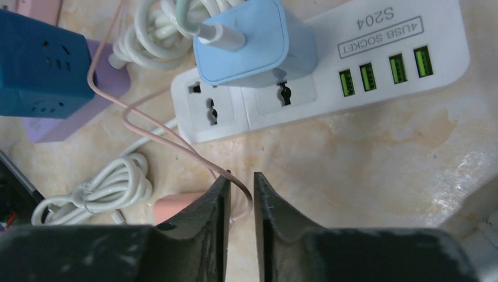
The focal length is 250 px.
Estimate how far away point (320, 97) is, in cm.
12.8
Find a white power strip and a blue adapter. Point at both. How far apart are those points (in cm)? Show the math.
White power strip: pixel (370, 32), depth: about 11.4 cm
Blue adapter: pixel (46, 90), depth: about 18.2 cm
Difference in the image plane: about 20.3 cm
Depth difference = 18.2 - 11.4 = 6.8 cm
Distance = sqrt(difference in the image plane^2 + depth difference^2) = sqrt(20.3^2 + 6.8^2) = 21.4 cm
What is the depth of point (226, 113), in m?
0.156
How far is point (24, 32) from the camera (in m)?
0.178
